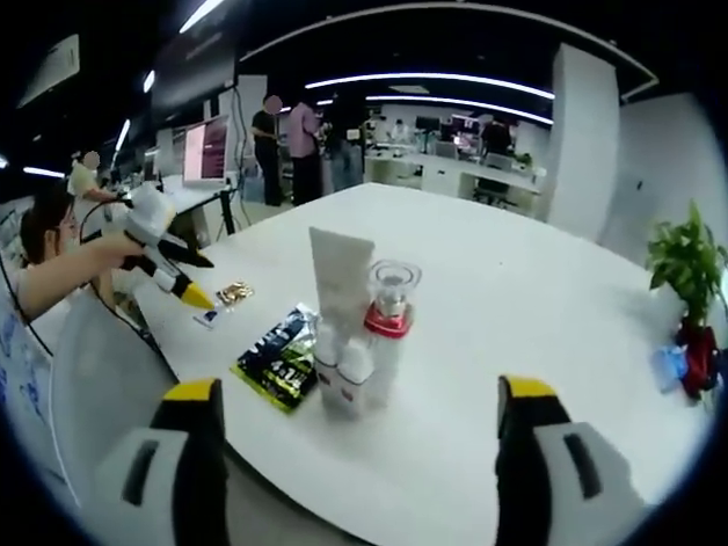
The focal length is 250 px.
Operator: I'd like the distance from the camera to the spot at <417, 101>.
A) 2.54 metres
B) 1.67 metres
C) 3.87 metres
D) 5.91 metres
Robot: C
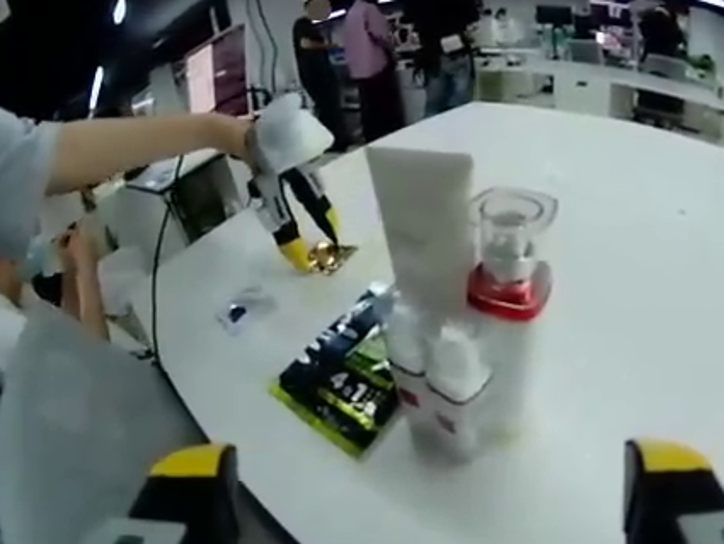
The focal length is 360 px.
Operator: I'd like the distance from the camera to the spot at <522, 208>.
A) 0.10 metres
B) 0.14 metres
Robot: B
